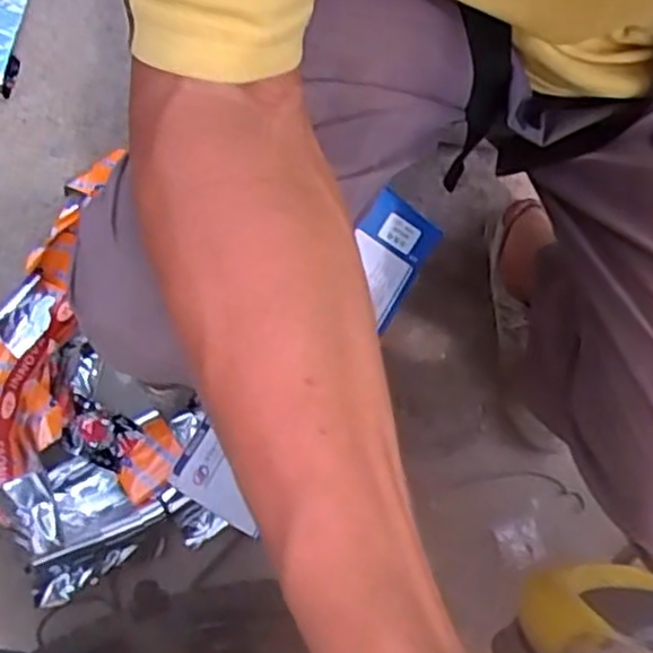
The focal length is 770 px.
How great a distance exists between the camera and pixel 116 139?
85.0 cm

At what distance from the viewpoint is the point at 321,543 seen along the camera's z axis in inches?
9.53

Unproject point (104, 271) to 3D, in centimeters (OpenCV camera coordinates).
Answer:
(-10.8, -2.7, 36.9)

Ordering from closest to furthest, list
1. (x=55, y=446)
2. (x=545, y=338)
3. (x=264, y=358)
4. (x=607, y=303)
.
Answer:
(x=264, y=358) < (x=607, y=303) < (x=545, y=338) < (x=55, y=446)

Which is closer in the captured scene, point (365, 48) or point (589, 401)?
point (365, 48)

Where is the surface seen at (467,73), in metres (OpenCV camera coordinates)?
(0.095, -0.170, 0.516)

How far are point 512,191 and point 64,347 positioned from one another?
0.535m

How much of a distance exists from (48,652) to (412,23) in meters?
0.626

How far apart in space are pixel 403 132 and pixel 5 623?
0.632m

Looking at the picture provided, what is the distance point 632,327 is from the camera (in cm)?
50.3

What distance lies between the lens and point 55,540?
0.714m

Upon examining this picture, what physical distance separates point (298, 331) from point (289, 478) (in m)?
0.051

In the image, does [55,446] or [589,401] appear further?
[55,446]

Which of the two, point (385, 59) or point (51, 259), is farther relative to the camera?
point (51, 259)

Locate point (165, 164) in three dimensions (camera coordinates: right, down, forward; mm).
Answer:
(-61, -61, 286)

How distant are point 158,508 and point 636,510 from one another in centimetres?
46.8

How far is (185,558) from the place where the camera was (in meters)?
0.818

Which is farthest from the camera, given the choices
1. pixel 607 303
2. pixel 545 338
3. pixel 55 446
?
pixel 55 446

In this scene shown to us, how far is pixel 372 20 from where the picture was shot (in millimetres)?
427

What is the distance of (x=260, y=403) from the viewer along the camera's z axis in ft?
0.858

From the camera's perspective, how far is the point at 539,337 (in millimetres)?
723

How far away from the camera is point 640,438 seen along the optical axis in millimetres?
482

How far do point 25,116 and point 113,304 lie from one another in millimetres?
583
